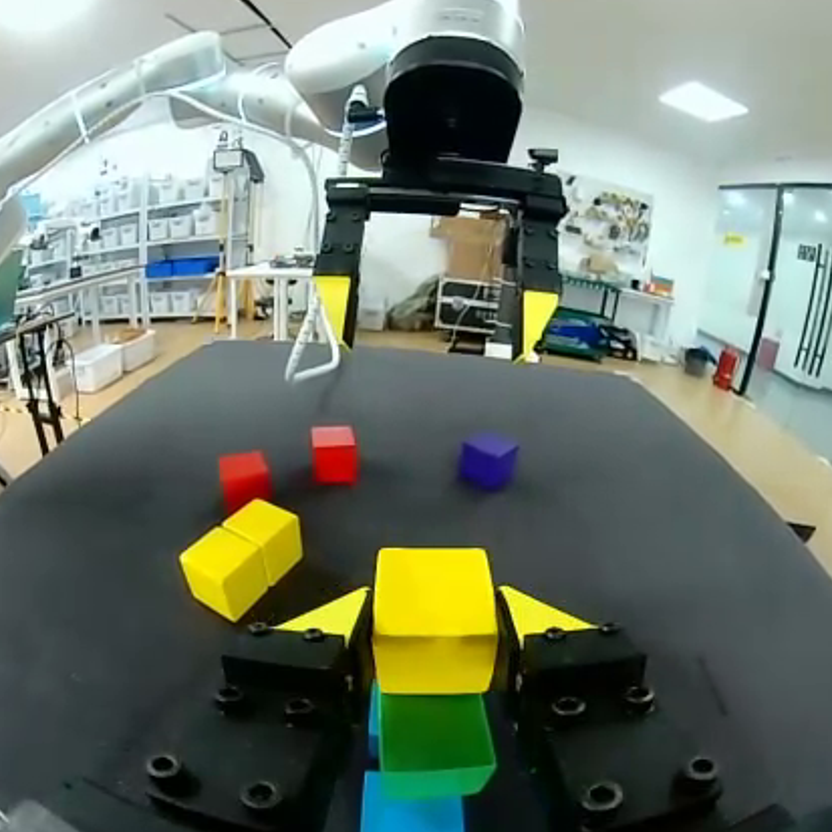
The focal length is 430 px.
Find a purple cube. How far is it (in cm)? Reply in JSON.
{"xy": [488, 454], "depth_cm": 30.2}
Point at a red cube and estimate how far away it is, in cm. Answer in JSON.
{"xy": [331, 442], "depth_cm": 28.8}
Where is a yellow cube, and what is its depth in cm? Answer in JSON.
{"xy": [224, 569], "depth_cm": 16.9}
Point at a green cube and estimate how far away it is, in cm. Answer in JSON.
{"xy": [434, 736], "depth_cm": 9.7}
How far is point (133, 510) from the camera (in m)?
0.228
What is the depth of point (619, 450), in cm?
39.4
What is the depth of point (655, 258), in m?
3.960
